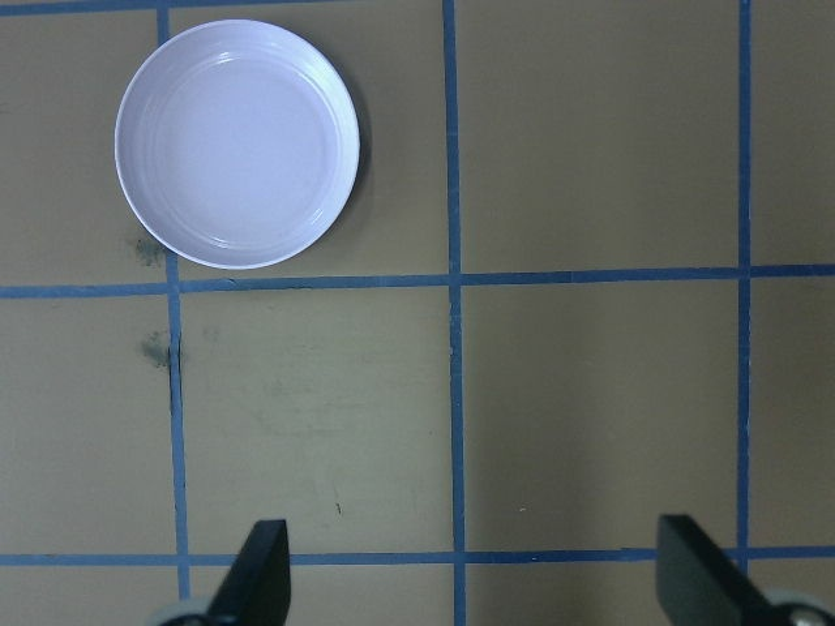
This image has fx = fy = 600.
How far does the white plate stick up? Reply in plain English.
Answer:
It stands 2.4 cm high.
